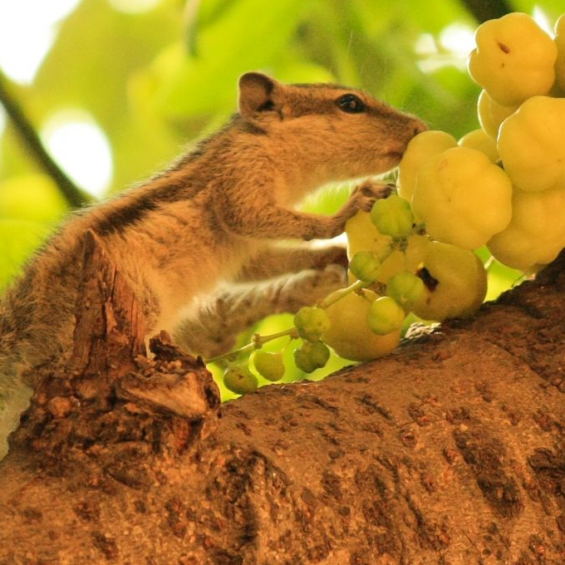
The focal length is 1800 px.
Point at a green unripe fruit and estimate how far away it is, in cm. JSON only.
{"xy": [462, 197], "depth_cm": 38.5}
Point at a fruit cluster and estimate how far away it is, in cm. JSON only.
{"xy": [474, 189], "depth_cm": 38.5}
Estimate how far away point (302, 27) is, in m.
0.550
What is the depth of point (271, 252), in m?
0.554
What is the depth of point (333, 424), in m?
0.385
